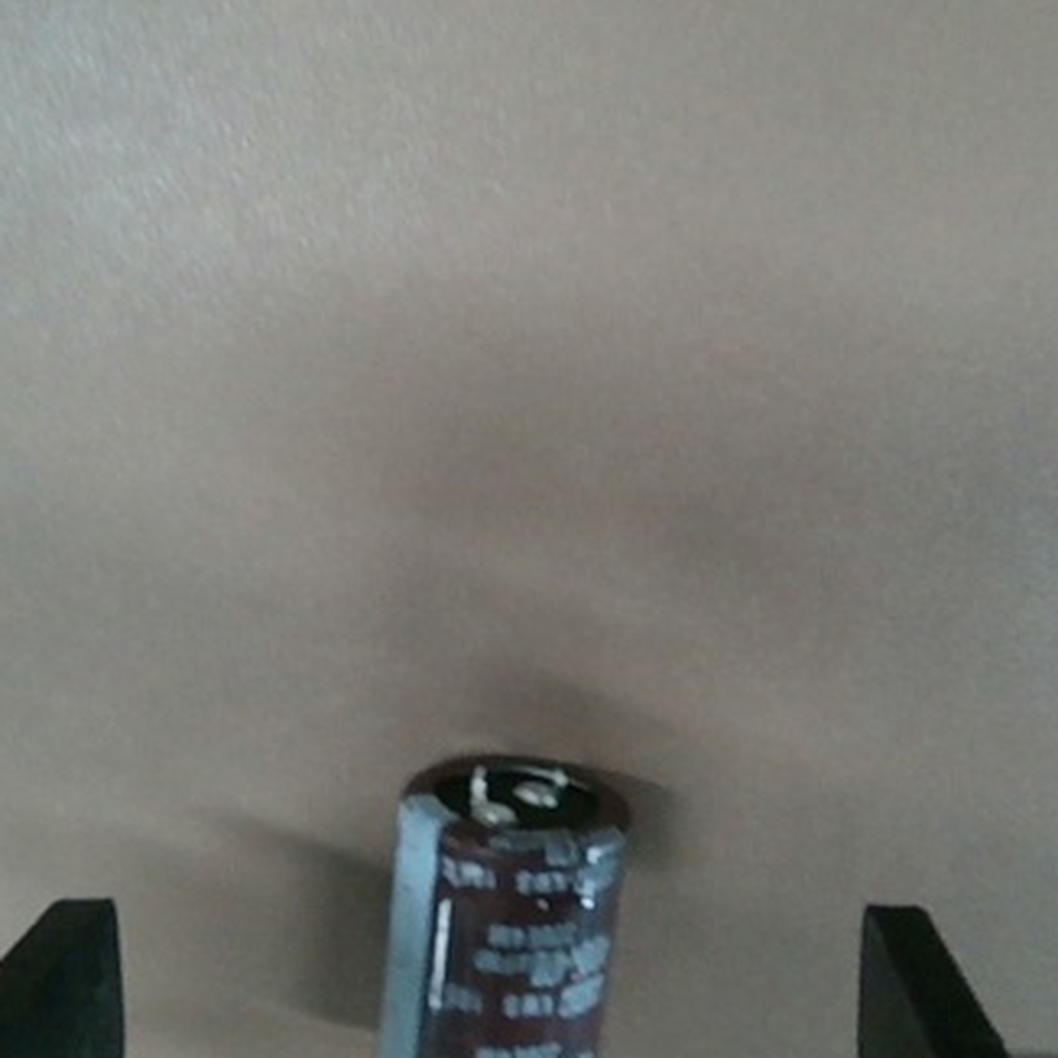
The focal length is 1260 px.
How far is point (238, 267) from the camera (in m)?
0.166
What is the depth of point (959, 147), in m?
0.167
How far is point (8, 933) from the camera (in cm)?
18.0
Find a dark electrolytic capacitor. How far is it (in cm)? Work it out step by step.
Location: (504, 971)
Edge pixels: (383, 959), (610, 980)
Size in the image = √((610 - 383)² + (980 - 959)²) = 228 px
Real size ≈ 2.9 cm
Depth = focal length · real size / size in the image = 1260 · 2.9 / 228 = 16.0 cm
